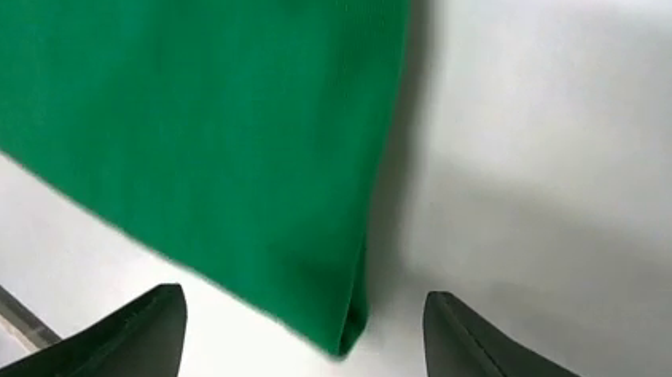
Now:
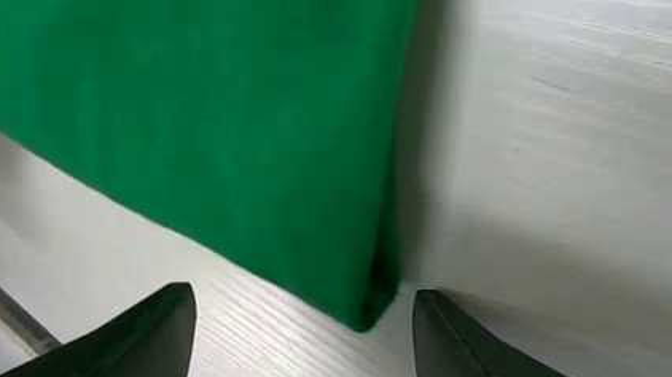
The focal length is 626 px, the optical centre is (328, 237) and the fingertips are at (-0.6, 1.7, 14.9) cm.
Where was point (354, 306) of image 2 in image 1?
[333, 337]
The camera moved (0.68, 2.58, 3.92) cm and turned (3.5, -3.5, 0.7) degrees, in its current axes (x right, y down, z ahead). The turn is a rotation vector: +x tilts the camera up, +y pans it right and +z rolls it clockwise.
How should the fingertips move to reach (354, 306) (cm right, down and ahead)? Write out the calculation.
In image 1: (333, 337)
Lens distortion: small
Corrected for the turn = (333, 337) rotated by (-3.5, 3.5, -0.7) degrees = (373, 377)
Disparity in y = 377 − 306 = 71 px
Pixels from centre = 377 − 237 = 140 px
Depth = (focal length × move down − pixels from centre × move ahead) / disparity = (626 × 2.58 − 140 × 3.92) / 71 = (1615.08 − 548.8) / 71 = 1066.28 / 71 = 15.0 cm
Right of the camera = (x − centre x) × depth / focal length = (354 − 328) × 15.0 / 626 = 0.6 cm
Down from the camera = (y − centre y) × depth / focal length = (306 − 237) × 15.0 / 626 = 1.7 cm
Offset = (right, down, depth) − fingertips = (0.6, 1.7, 15.0) − (-0.6, 1.7, 14.9) = (1.2, 0.0, 0.1) cm
If I closed now, would that point be between the fingertips? yes
